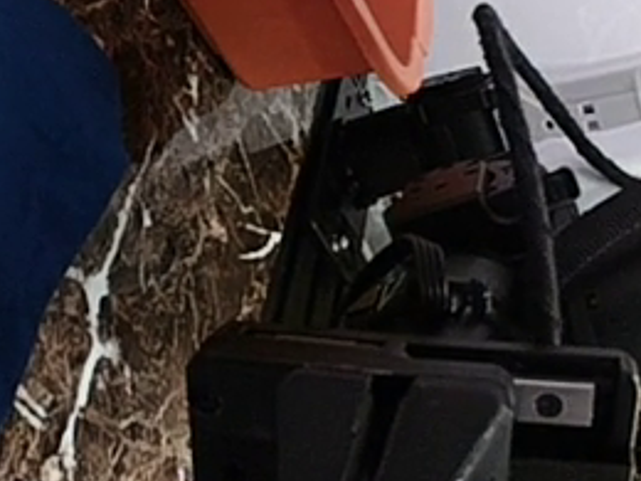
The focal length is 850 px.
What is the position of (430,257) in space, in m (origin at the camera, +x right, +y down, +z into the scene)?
(0.030, 0.005, 0.230)

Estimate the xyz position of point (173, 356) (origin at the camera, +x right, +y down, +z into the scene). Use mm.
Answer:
(-68, 54, 387)

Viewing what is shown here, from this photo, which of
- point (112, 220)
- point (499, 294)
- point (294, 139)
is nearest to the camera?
point (499, 294)

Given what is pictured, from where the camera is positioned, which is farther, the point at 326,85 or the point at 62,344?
the point at 326,85

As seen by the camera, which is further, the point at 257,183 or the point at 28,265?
the point at 257,183

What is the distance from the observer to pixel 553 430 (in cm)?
17.8

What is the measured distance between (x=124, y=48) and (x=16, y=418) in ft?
0.668

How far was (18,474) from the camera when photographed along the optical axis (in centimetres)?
28.2

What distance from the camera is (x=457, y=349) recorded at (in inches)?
7.26

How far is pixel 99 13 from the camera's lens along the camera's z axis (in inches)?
15.67

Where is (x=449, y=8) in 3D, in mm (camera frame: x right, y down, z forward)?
(121, -215, 762)

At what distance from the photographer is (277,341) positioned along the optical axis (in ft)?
0.607

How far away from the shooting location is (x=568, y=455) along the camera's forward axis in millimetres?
178

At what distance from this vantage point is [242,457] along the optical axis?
19.7 centimetres

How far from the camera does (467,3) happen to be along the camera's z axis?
2.475 feet

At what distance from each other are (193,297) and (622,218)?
234 mm

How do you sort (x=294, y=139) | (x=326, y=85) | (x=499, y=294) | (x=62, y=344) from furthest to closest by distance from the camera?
(x=326, y=85), (x=294, y=139), (x=62, y=344), (x=499, y=294)

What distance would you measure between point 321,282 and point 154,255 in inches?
7.00

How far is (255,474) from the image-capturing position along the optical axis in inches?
7.79

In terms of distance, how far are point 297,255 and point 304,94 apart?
0.458ft

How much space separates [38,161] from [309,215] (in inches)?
10.28

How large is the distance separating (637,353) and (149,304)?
0.736 feet

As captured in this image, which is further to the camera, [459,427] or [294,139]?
[294,139]
